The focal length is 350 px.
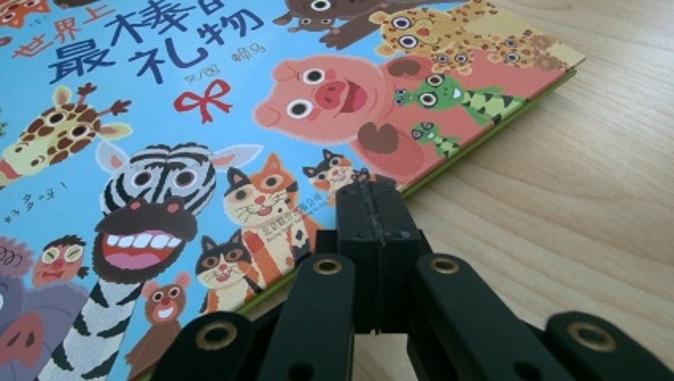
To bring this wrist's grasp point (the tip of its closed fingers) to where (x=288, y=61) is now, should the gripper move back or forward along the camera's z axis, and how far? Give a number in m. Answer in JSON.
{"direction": "forward", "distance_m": 0.035}

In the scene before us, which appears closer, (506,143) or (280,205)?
(280,205)

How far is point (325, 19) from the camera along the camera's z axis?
159mm

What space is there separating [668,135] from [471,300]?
0.14m

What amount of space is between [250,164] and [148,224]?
0.125ft

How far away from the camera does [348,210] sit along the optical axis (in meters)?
0.08

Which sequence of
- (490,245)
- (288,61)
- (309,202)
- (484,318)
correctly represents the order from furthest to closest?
(288,61) > (490,245) > (309,202) > (484,318)

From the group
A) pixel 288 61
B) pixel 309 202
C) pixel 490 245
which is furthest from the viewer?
pixel 288 61

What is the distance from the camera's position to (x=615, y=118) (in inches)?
5.59

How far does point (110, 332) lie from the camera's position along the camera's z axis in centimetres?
8.1

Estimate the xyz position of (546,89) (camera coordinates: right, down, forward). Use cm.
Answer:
(8.0, -3.8, 13.1)

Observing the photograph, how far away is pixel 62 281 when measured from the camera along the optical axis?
0.10 m

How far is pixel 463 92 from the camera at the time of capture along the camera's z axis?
0.13m

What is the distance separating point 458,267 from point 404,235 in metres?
0.01

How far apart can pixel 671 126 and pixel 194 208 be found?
18.5cm

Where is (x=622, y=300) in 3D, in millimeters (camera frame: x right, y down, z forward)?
(88, 34, 106)

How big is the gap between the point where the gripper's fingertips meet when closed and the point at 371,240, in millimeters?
42

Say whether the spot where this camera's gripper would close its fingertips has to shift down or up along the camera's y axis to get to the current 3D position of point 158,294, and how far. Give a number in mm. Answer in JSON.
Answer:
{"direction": "down", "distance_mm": 22}

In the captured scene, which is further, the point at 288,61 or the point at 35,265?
the point at 288,61

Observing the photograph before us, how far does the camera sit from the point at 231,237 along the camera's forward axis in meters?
0.11

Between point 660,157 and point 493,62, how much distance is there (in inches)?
2.84

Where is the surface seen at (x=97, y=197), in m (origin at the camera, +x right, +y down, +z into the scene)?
(-0.082, 0.003, 0.119)

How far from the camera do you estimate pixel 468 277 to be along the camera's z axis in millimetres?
66

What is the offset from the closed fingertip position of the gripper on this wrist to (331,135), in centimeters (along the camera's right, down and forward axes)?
(-1.1, -2.6, 1.2)

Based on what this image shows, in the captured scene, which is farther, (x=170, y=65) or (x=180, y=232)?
(x=170, y=65)

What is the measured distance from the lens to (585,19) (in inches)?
6.91

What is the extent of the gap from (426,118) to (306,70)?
0.178 ft
